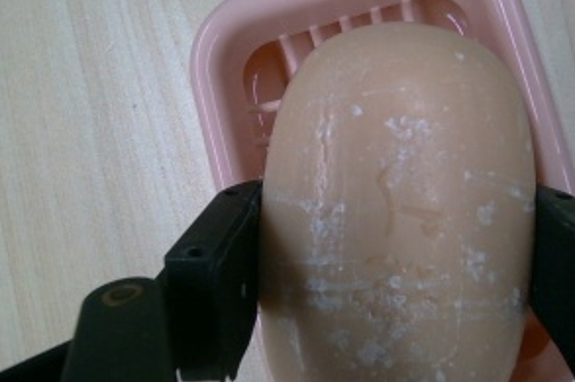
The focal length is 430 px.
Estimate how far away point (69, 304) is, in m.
0.144
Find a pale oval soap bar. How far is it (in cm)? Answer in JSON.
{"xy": [397, 222], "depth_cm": 7.2}
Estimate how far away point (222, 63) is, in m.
0.108
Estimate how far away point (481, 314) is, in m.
0.073
